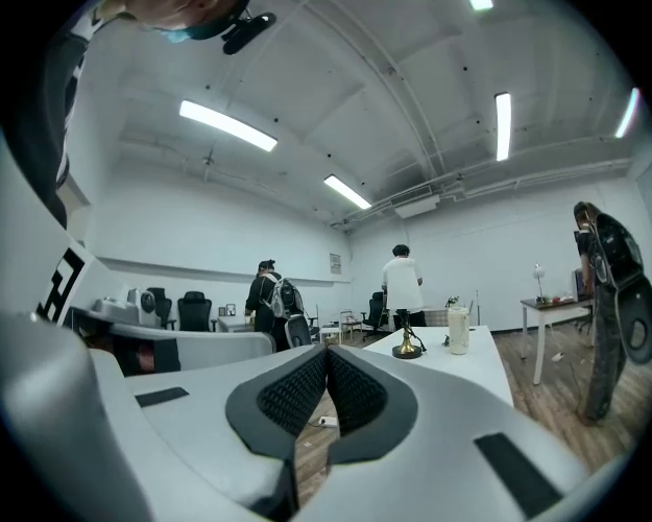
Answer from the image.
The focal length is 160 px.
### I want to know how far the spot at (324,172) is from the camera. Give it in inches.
106.4 inches

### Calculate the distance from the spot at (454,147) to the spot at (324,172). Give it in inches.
98.4 inches

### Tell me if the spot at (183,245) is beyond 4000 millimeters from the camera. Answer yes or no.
no

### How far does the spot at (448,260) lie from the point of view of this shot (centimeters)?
277.9 centimeters

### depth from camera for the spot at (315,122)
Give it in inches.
69.8 inches

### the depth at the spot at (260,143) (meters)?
1.534 meters

